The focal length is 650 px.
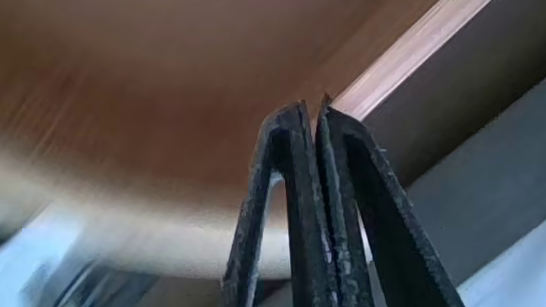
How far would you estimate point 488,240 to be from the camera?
0.611m

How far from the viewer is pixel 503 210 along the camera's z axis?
621mm

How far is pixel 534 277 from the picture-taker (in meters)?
0.537

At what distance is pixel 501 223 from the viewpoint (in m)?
0.613
